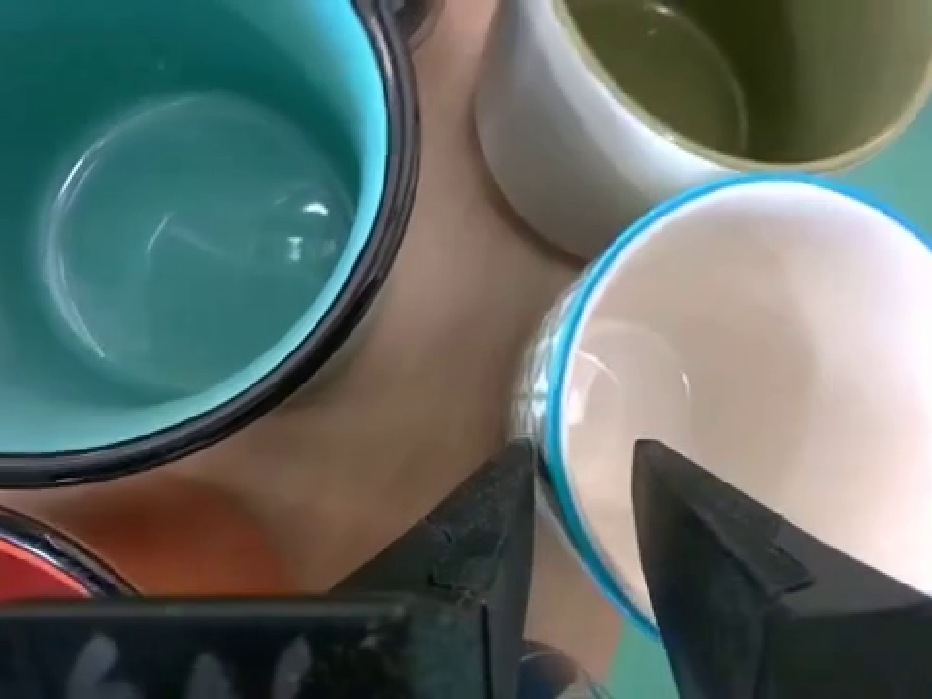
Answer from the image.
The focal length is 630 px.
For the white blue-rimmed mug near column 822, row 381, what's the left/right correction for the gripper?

5.9 cm right.

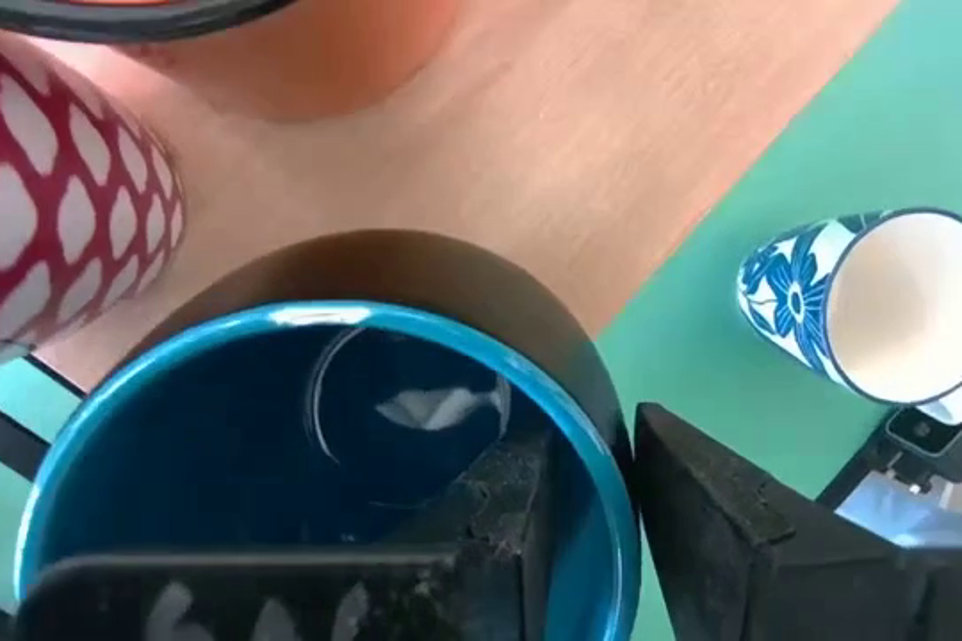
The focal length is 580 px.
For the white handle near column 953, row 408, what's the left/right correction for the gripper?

17.7 cm right.

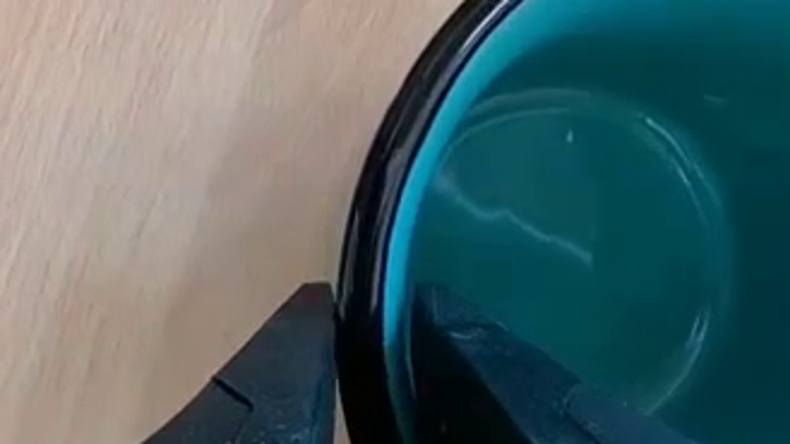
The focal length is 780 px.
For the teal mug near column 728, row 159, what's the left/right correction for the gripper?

7.2 cm right.

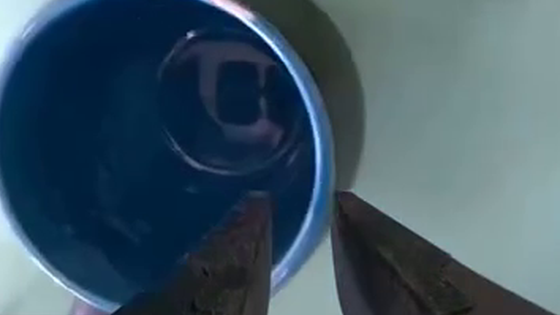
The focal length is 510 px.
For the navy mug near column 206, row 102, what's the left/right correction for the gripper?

3.0 cm left.

